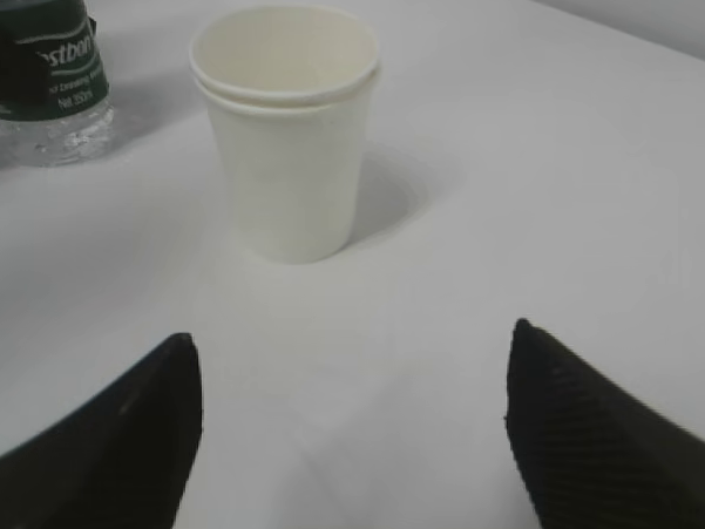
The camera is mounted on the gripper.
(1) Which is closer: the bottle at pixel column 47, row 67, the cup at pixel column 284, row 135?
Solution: The cup
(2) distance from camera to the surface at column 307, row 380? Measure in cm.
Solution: Roughly 21.3 cm
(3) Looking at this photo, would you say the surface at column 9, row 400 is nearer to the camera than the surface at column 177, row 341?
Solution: Nope
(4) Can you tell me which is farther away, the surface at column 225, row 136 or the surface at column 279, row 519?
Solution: The surface at column 225, row 136
